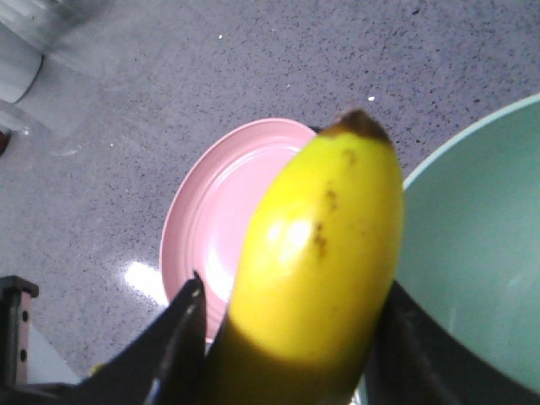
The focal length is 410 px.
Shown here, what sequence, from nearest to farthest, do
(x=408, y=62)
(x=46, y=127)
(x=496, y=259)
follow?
(x=496, y=259)
(x=408, y=62)
(x=46, y=127)

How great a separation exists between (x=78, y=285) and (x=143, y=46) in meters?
0.399

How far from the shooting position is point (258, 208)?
0.097 m

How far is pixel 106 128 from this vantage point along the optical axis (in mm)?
647

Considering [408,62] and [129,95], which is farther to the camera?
[129,95]

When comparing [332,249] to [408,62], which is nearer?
[332,249]

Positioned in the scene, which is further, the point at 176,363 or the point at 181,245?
the point at 181,245

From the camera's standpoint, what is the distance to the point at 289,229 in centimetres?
8.5

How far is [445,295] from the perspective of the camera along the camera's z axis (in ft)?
0.712

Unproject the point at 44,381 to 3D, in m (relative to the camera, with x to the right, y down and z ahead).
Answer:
(-0.256, 0.210, 0.465)

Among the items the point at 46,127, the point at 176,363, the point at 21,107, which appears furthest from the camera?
the point at 21,107

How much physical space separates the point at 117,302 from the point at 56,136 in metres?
0.450

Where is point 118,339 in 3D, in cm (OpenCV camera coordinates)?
(-15.8, 14.9, 42.4)

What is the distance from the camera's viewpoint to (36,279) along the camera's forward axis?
58.4 cm

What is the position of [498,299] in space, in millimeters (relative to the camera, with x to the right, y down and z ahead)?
(116, 54, 215)

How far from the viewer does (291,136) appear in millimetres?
365

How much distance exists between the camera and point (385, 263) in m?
0.088

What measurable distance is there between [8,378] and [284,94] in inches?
12.62

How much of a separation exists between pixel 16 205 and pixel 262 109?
56.2cm

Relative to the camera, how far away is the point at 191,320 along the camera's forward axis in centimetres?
9.1

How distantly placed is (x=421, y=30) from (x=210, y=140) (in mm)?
242

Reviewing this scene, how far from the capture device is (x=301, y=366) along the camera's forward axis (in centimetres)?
8.7

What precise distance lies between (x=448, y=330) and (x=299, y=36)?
338 millimetres
